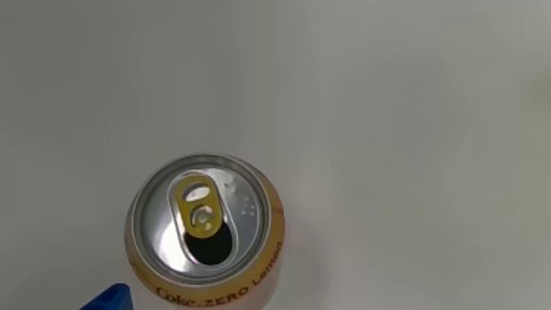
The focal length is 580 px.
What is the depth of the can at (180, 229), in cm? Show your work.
Actual size ≈ 6.4 cm
Edge pixels: (125, 227), (283, 235)
Size in the image = √((283 − 125)² + (235 − 227)²) = 158 px
Distance from the camera = focal length × actual size ÷ size in the image = 580 × 6.4 ÷ 158 = 23.5 cm
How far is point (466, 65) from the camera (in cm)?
43.6
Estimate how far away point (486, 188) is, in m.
0.398
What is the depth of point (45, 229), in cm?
33.7
